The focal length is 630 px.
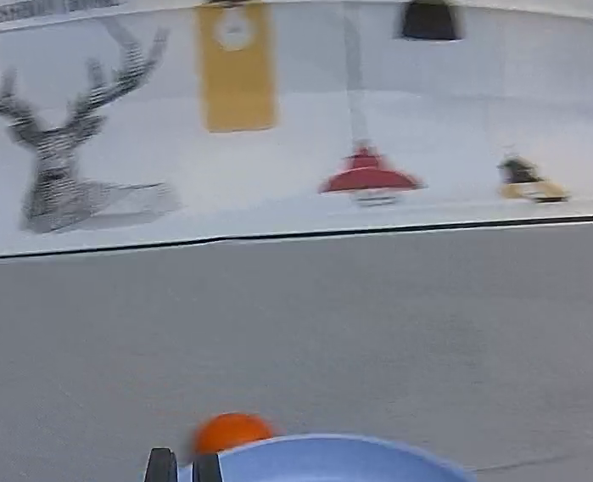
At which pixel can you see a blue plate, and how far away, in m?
[371, 479], 0.274 m

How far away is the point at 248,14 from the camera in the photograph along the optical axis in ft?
1.688

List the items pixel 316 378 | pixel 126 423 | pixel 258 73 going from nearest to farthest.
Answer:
pixel 126 423, pixel 316 378, pixel 258 73

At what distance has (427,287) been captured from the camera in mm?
417

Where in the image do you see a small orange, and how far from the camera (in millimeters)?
(232, 433), 290 millimeters

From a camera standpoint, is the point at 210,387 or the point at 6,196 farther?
the point at 6,196

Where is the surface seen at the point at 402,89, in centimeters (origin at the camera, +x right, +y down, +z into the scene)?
(9.5, -13.3, 54.5)

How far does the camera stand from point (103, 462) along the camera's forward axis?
295 mm

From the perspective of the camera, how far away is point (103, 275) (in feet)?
1.376

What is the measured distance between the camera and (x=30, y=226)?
462 millimetres

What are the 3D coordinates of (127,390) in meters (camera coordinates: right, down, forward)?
(-0.093, 0.083, 0.337)

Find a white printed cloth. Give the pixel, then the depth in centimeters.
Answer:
[277,123], 53.3 centimeters

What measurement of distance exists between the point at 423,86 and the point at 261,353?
0.303m

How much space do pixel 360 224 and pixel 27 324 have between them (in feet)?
0.813

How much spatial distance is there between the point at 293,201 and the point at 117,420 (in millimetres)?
238

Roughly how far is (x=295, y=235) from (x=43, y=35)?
27.5cm

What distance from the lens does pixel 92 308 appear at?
1.281 feet

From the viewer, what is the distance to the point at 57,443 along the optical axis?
0.302 m

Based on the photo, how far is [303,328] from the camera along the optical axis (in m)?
0.383

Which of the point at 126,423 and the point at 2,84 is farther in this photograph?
the point at 2,84
